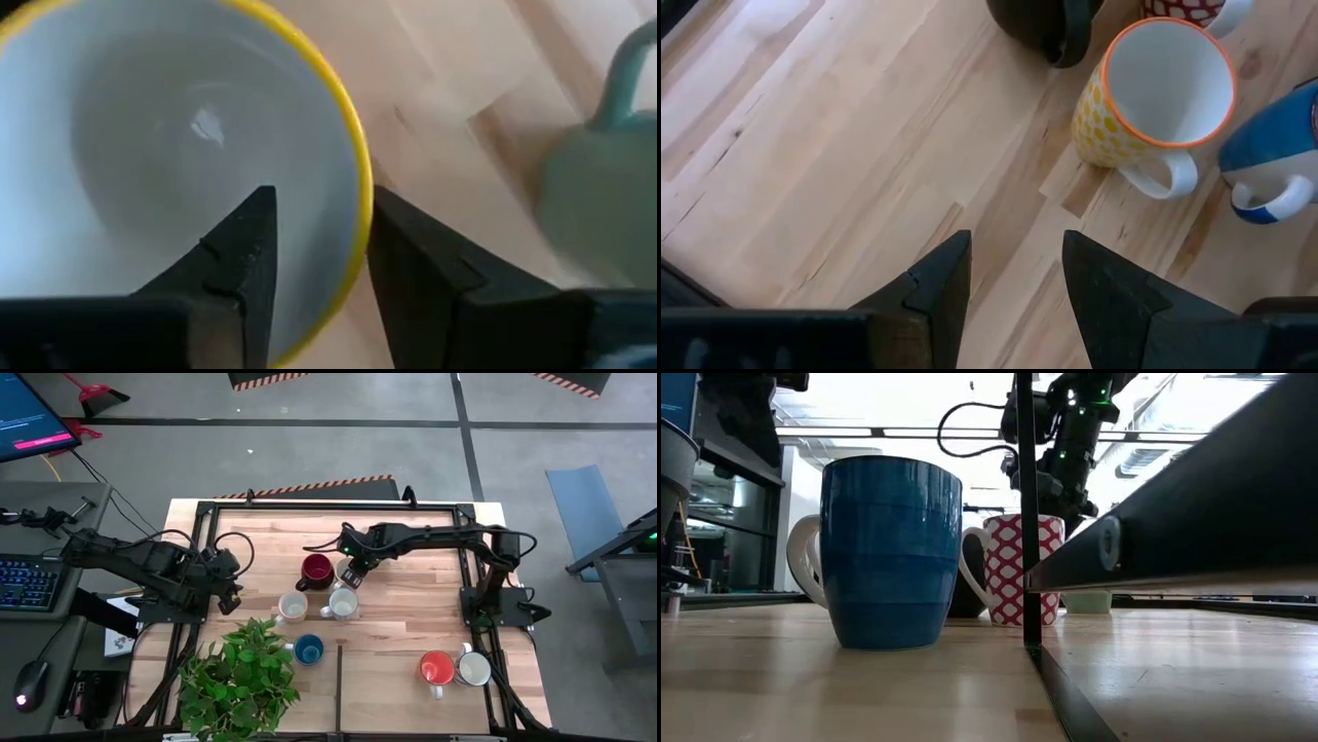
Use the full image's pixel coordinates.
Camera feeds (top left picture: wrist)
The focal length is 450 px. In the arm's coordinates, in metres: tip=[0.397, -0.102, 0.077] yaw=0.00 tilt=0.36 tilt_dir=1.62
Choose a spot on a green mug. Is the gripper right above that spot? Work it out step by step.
Green mug: pixel (632, 167)
Where the gripper would land: (312, 170)
Error right in the picture ~ 0.099 m
Error up in the picture ~ 0.006 m
Picture right, in the arm's axes = (cos(yaw), sin(yaw)) = (cos(0.00), sin(0.00)) = (1.000, 0.000)
Picture up, in the arm's axes = (-sin(yaw), cos(yaw)) = (0.000, 1.000)
Move = error right * picture right + error up * picture up = 0.099 * (1.000, 0.000) + 0.006 * (0.000, 1.000) = (0.099, 0.006) m
Goal = tip + move = (0.397, -0.102) + (0.099, 0.006) = (0.496, -0.096) m
Distance to move = sqrt(0.099**2 + 0.006**2) = 0.099 m
Lined up (within 0.02 m)? 0.099 >= 0.02, so no
